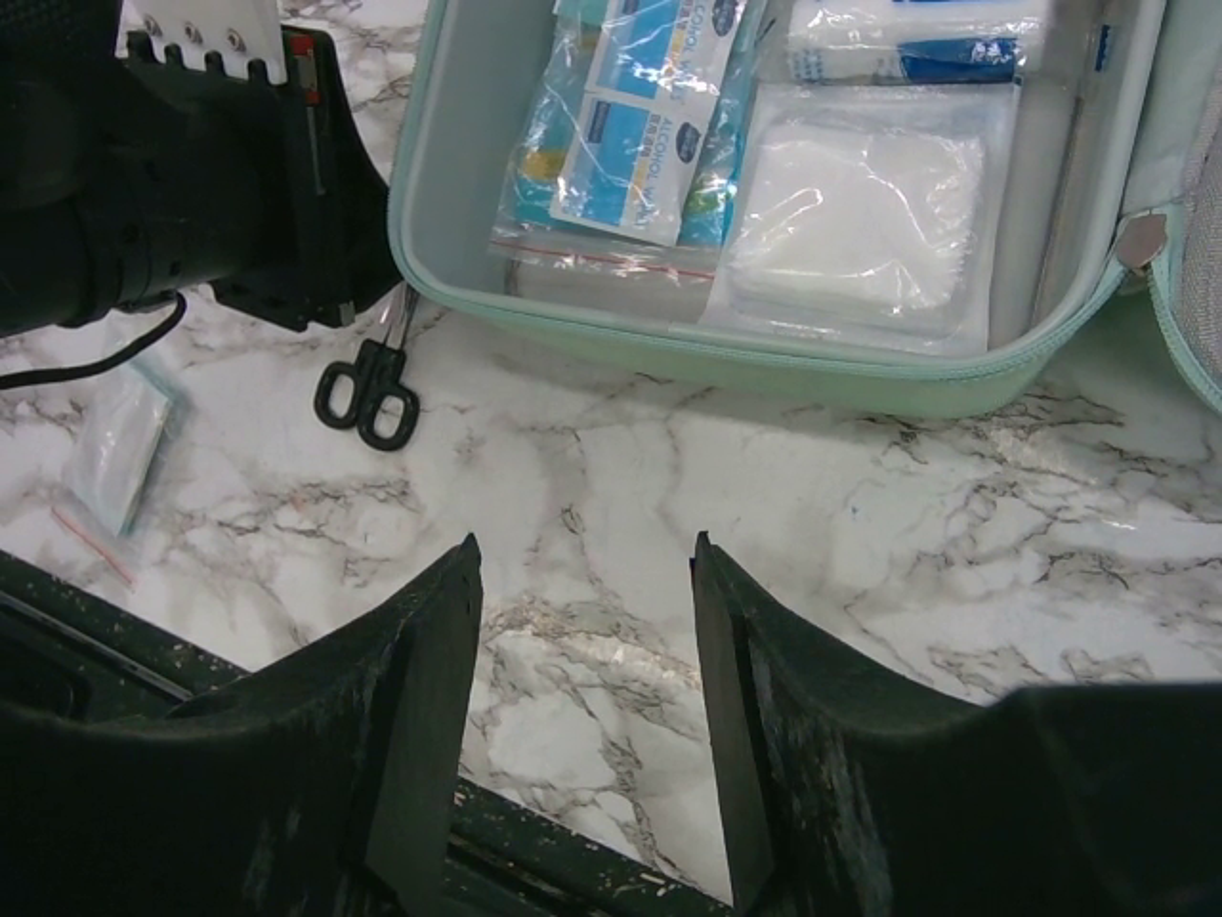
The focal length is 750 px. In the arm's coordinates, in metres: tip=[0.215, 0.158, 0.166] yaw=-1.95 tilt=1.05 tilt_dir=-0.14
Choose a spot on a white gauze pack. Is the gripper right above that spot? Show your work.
White gauze pack: at (863, 237)
Spot straight below the gripper: (753, 561)
Gap right in the image ≈ 0.049 m
Gap up in the image ≈ 0.109 m
Image right, in the arm's axes = (cos(yaw), sin(yaw)) = (cos(-1.95), sin(-1.95)) = (-0.370, -0.929)
Image up, in the arm's axes = (-sin(yaw), cos(yaw)) = (0.929, -0.370)
Move = gap right * image right + gap up * image up = 0.049 * (-0.370, -0.929) + 0.109 * (0.929, -0.370) = (0.083, -0.086) m
Goal = tip + move = (0.215, 0.158) + (0.083, -0.086) = (0.298, 0.072) m
Distance to move = sqrt(0.083^2 + (-0.086)^2) = 0.120 m
Lined up (within 0.02 m)? 0.120 >= 0.02, so no
